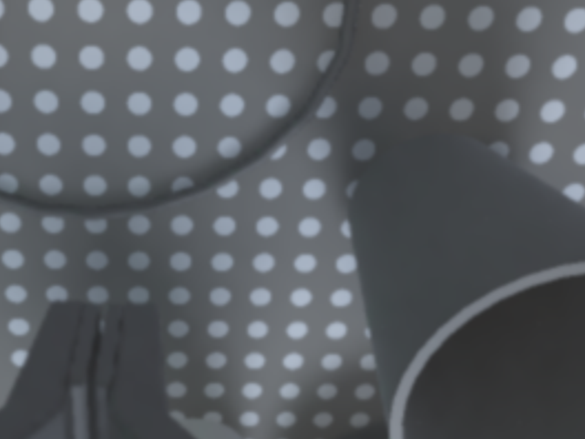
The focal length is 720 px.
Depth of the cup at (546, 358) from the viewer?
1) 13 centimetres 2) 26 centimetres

2

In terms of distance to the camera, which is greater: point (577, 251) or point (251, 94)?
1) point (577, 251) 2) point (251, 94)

2

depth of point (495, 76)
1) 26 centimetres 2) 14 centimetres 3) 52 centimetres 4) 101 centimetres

1

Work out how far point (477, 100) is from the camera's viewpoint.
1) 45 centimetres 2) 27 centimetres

2

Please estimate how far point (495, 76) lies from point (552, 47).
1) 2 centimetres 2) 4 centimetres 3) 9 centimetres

1

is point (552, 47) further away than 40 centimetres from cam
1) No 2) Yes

1

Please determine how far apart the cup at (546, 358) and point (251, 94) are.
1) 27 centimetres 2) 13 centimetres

2

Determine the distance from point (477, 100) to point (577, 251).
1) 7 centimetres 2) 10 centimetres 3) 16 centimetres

2

